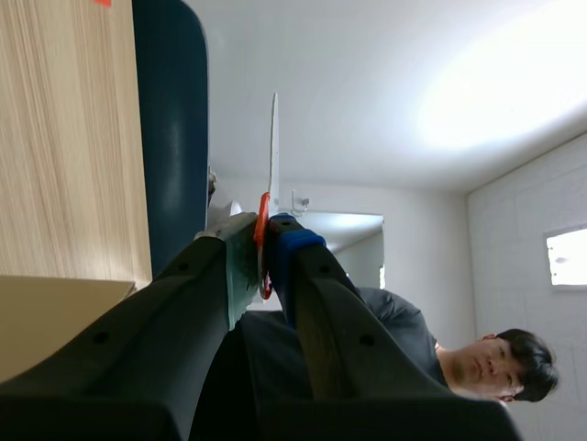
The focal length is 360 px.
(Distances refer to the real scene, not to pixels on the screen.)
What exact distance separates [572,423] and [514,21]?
2.046 meters

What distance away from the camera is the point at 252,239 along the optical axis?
11.8cm

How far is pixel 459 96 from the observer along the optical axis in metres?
1.694

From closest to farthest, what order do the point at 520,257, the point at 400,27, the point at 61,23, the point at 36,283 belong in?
the point at 36,283, the point at 61,23, the point at 400,27, the point at 520,257

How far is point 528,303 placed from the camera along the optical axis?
2.248m

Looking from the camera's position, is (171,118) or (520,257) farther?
(520,257)

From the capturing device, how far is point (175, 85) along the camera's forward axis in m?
0.522

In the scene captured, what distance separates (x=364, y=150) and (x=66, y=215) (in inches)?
83.09

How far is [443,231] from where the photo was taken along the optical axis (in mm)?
2879

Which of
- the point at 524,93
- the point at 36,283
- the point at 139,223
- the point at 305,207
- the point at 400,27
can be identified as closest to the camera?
the point at 36,283

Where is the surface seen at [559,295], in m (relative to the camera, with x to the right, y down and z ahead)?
(1.496, 0.444, 2.038)

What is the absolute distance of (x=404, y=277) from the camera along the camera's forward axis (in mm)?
2788

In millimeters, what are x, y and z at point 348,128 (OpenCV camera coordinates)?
(278, -509, 2034)

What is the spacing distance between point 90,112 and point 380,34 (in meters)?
1.261

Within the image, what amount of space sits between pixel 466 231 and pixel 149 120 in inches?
112.73

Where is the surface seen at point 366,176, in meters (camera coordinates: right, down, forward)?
(0.508, -0.310, 2.709)

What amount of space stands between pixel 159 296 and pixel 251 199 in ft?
8.989

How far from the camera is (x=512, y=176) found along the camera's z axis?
2470 mm

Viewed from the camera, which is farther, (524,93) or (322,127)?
(322,127)

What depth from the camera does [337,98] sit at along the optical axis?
1.759 metres

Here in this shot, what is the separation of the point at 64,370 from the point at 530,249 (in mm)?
2679

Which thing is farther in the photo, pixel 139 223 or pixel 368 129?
pixel 368 129

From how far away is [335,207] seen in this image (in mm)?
2870
